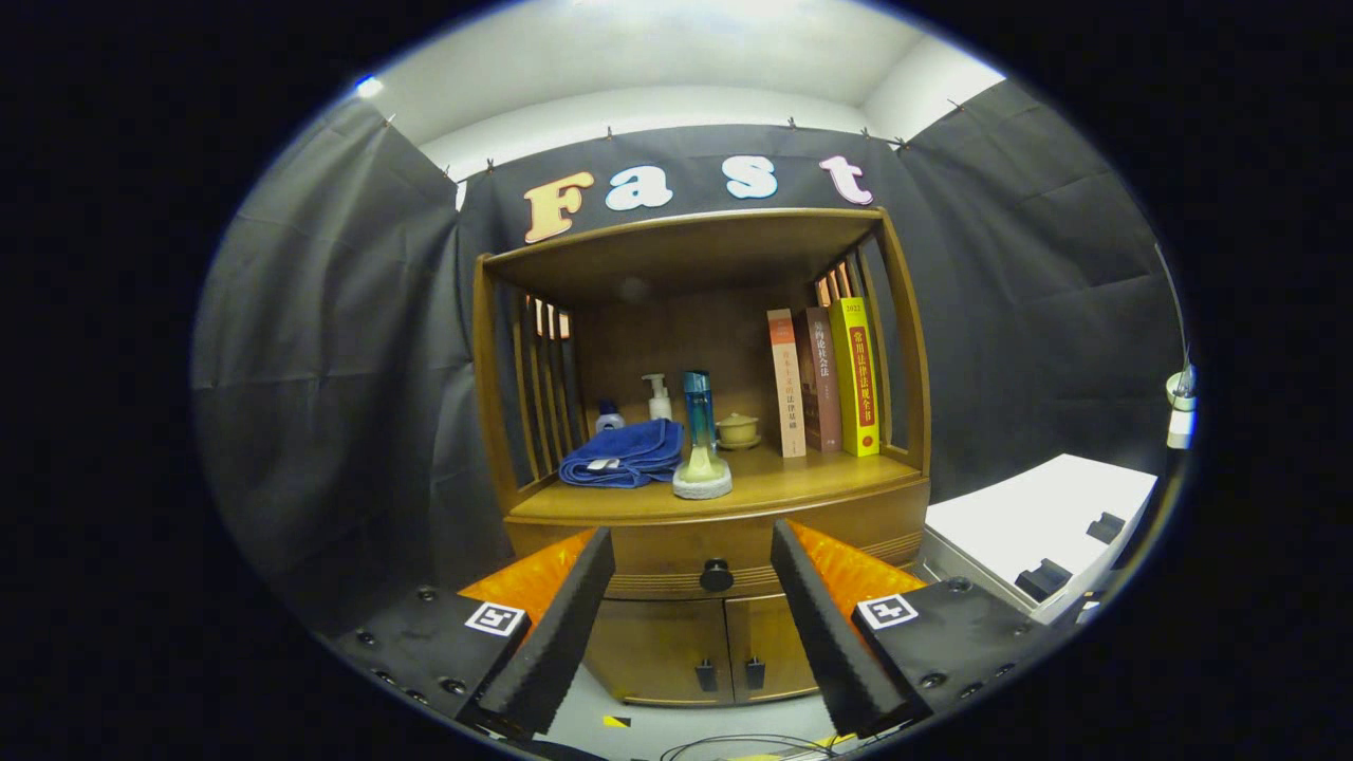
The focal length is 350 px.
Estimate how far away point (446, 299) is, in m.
1.04
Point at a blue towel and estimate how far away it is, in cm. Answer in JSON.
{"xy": [641, 445], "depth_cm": 53.7}
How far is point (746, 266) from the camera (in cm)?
58.6
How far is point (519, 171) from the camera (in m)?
1.25
